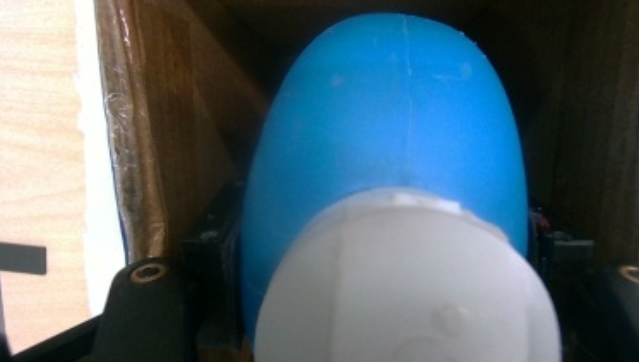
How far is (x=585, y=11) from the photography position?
0.241 ft

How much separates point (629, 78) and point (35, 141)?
0.311 meters

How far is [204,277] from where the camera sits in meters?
0.074

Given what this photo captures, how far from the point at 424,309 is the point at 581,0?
0.226 ft

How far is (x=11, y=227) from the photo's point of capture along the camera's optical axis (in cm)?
26.3

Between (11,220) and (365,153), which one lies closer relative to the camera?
(365,153)

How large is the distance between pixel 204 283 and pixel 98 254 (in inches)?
8.60

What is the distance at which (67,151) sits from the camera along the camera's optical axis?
0.827 ft

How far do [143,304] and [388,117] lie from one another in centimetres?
5.4

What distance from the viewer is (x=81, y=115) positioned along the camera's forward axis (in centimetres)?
24.2

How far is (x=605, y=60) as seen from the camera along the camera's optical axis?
7.8 centimetres

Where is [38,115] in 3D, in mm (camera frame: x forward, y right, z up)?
(250, -188, 44)

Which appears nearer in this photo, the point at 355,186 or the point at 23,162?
the point at 355,186

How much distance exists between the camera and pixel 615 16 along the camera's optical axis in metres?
0.074

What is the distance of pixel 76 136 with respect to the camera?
25.0 centimetres

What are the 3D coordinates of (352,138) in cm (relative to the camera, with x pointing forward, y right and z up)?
(6.8, 0.6, 0.8)
